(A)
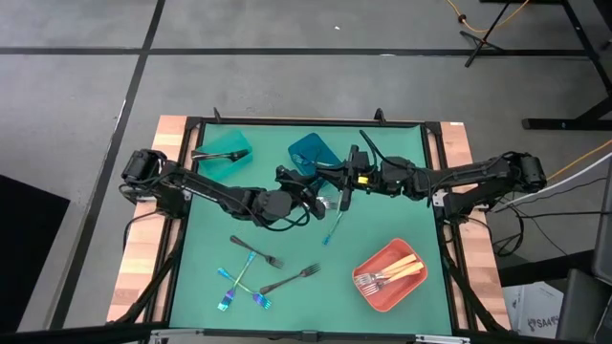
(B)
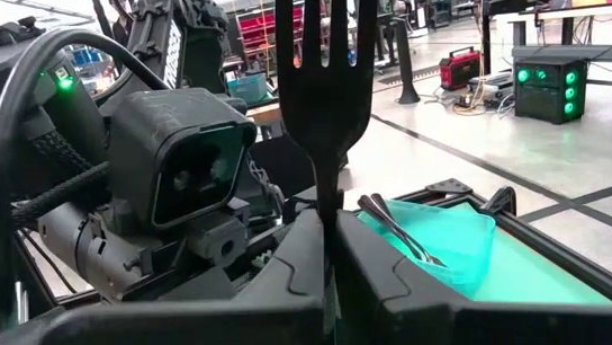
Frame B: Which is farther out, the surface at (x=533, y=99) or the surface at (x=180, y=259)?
The surface at (x=533, y=99)

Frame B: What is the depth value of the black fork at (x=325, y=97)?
Approx. 3.8 inches

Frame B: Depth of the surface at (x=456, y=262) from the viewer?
Approx. 21.0 inches

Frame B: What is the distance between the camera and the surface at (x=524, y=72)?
Approx. 122.3 inches

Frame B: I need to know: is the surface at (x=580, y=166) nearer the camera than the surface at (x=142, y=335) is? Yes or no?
No

